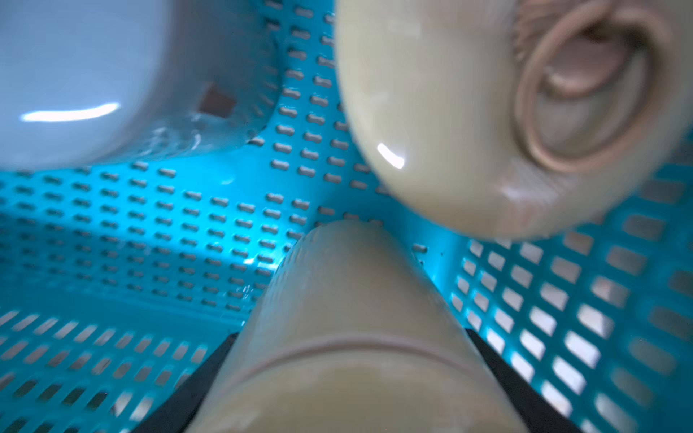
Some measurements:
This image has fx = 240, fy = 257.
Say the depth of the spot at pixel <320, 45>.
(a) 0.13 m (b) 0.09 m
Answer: a
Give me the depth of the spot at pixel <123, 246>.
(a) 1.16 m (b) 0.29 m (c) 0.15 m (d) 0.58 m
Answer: c
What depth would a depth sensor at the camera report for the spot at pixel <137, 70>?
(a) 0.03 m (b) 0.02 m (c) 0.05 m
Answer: c
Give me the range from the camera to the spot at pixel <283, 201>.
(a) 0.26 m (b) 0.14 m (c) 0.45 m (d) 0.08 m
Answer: b
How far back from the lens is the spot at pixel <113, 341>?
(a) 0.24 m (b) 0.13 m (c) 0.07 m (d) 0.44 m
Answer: b
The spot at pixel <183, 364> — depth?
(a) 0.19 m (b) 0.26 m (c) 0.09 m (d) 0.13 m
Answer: d
